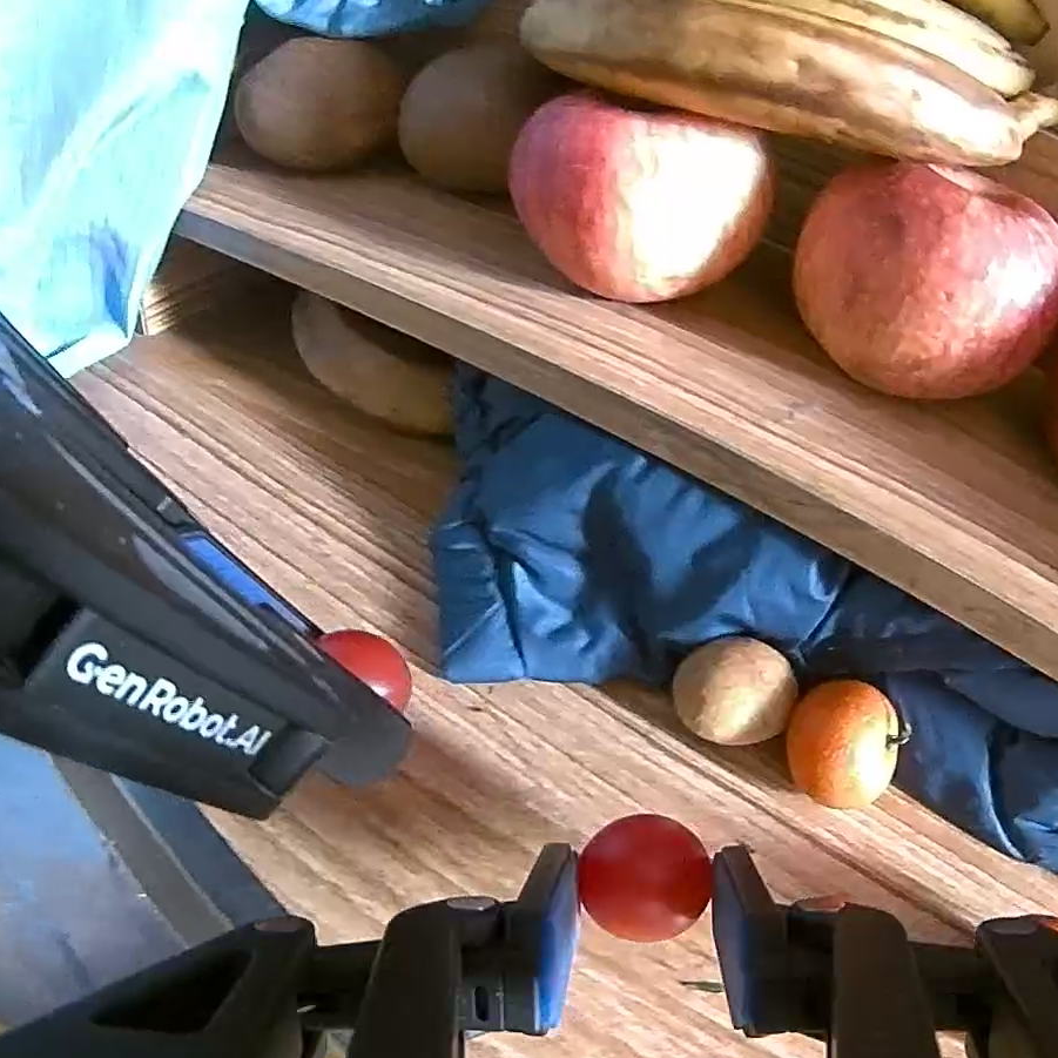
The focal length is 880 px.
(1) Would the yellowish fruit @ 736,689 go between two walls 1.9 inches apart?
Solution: Yes.
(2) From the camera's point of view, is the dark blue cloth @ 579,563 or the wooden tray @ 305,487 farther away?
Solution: The wooden tray.
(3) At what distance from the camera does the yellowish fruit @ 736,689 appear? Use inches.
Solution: Approximately 8.0 inches.
